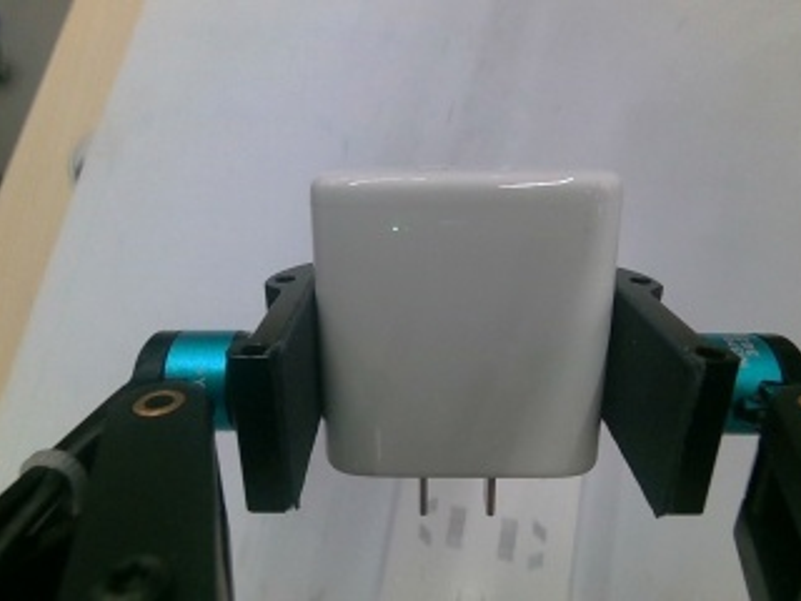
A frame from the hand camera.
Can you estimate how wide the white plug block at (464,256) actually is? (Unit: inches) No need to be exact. about 2 inches
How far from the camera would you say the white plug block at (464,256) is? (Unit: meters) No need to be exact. about 0.09 meters
